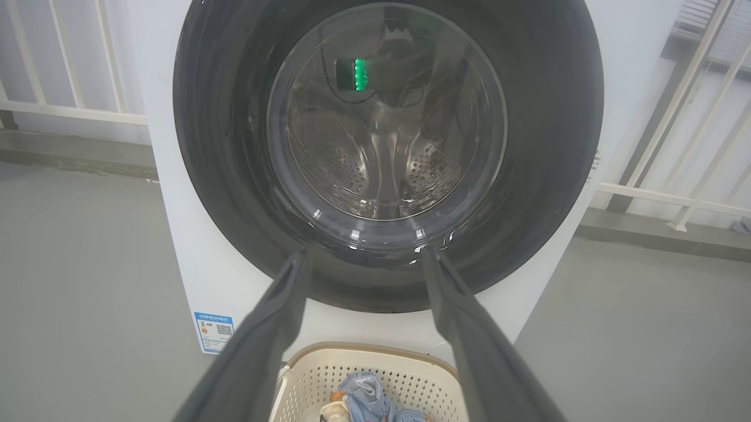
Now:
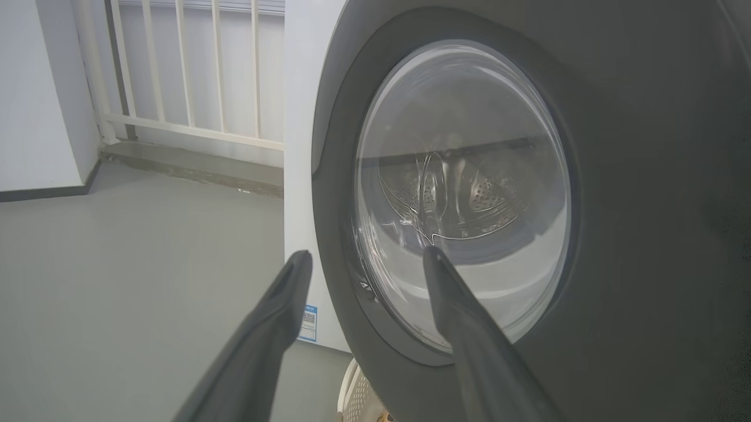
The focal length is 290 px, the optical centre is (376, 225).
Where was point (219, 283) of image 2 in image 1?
[118, 297]
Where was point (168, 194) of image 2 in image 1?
[56, 192]
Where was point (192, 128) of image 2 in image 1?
[82, 110]
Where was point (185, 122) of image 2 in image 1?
[72, 103]
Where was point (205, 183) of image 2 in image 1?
[105, 176]
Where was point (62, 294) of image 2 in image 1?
out of view
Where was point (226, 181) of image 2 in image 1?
[131, 172]
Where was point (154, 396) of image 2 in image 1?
out of view
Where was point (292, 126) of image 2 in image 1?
[154, 91]
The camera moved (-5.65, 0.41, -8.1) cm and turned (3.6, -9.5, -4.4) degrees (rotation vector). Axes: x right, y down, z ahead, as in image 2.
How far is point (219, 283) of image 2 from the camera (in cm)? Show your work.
Same point in image 1: (118, 297)
Lens distortion: too large to triangulate
Estimated depth: about 84.1 cm
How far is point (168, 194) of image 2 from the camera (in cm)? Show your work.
Same point in image 1: (56, 192)
Lens distortion: too large to triangulate
Estimated depth: about 132.2 cm
